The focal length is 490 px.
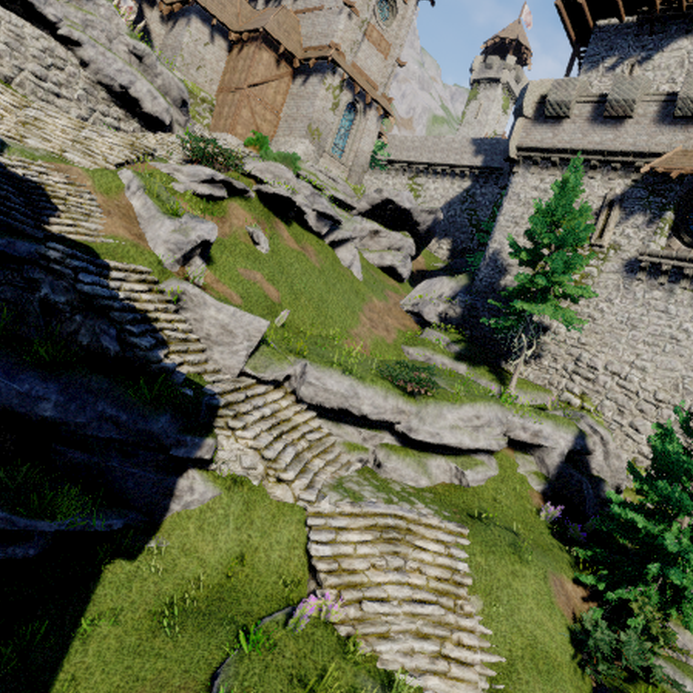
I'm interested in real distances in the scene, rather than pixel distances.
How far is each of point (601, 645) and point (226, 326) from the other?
12054 millimetres

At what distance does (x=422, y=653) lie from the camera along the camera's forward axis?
9.83 meters

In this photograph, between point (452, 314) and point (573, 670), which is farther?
point (452, 314)

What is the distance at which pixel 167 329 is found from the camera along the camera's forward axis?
13.0 metres

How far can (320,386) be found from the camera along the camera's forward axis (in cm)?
1470

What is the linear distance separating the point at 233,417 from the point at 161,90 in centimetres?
1897

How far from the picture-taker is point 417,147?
46422mm

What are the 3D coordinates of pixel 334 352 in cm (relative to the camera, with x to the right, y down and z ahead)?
(-38, 22, 1777)

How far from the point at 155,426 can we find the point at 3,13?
17.7 meters

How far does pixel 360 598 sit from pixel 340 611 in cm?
71

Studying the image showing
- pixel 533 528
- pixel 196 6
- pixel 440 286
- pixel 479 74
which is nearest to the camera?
pixel 533 528

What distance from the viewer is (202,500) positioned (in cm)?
1081

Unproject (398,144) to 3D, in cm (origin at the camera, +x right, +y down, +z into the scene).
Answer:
(526, -1965, 4793)

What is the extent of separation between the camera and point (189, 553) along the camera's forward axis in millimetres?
10293

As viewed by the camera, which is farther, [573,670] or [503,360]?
[503,360]

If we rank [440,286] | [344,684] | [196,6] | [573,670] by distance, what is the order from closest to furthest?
[344,684]
[573,670]
[440,286]
[196,6]

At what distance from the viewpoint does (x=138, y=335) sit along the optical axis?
1082cm

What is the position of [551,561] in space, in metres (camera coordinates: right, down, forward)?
(5.49, 5.71, 12.63)

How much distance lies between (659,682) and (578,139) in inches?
876

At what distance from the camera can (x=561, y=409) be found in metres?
18.4

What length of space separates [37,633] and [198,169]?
588 inches

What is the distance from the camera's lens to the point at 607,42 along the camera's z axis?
28.9 metres
